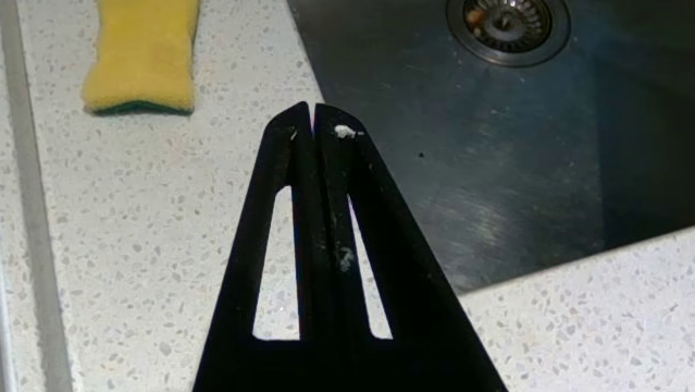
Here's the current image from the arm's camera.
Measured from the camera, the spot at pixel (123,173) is 35 cm away.
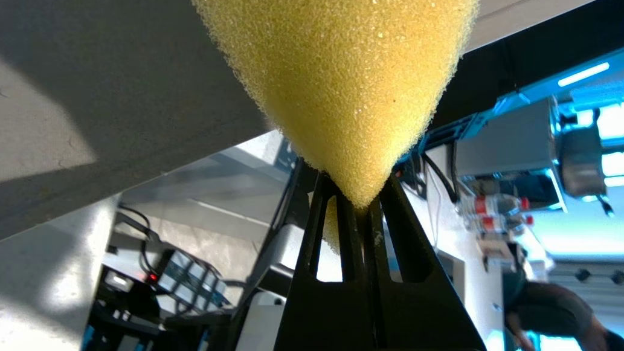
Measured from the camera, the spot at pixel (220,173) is 71 cm away.
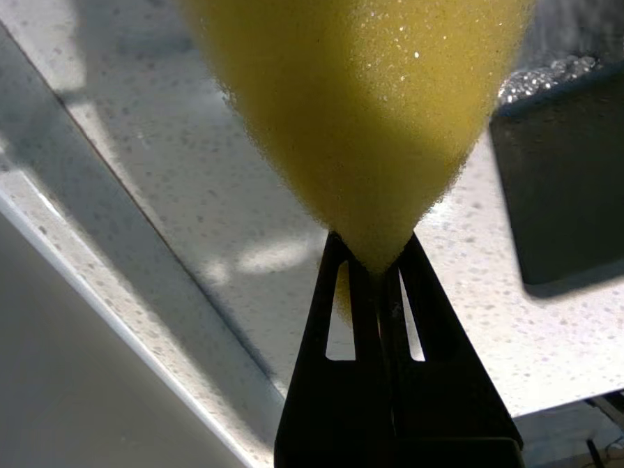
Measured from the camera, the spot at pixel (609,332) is 25 cm away.
